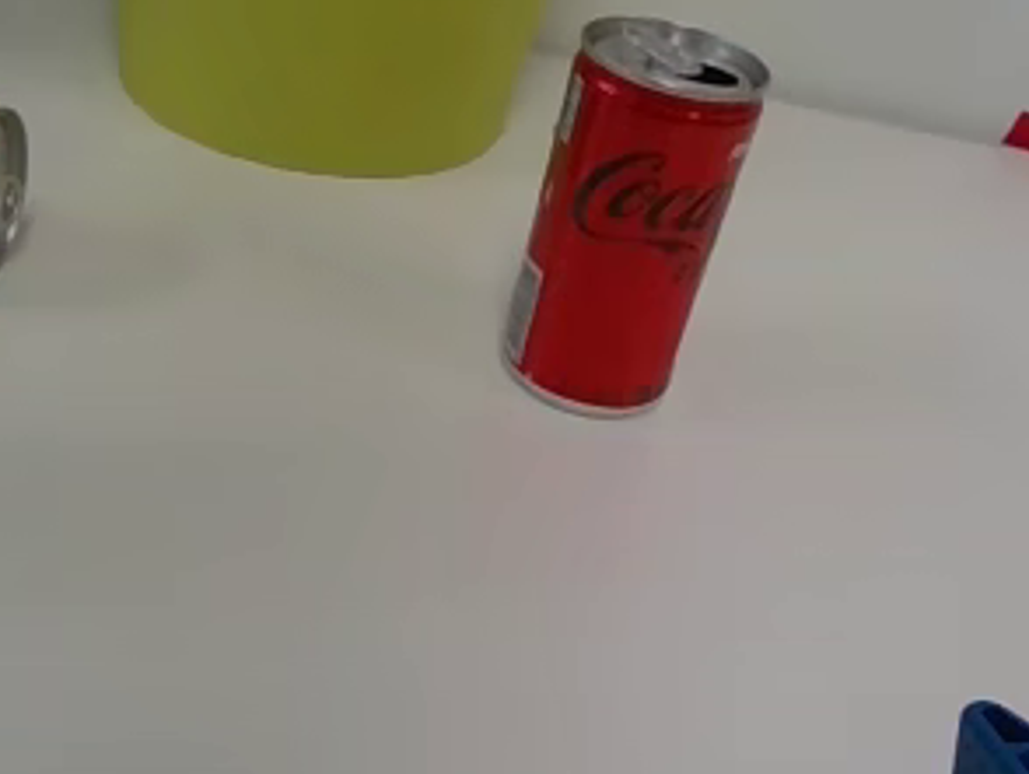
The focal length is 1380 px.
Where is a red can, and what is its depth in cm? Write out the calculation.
Location: (649, 141)
Edges: (576, 406), (684, 29)
Size in pixels = sqrt((684 - 576)**2 + (406 - 29)**2) = 392 px
Real size ~ 11.0 cm
Distance = focal length * real size / size in pixels = 1380 * 11.0 / 392 = 38.7 cm
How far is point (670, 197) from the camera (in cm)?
36.0
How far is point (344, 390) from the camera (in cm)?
38.9
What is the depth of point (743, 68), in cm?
37.5
